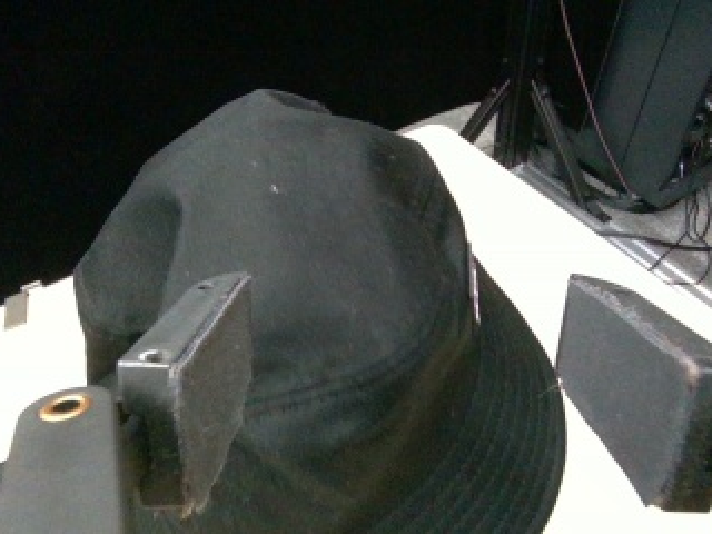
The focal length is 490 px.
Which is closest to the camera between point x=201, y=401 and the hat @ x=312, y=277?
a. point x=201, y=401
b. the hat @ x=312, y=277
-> a. point x=201, y=401
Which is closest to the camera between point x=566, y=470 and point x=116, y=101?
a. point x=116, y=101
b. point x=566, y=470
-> b. point x=566, y=470
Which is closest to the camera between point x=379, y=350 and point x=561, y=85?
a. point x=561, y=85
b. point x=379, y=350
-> b. point x=379, y=350
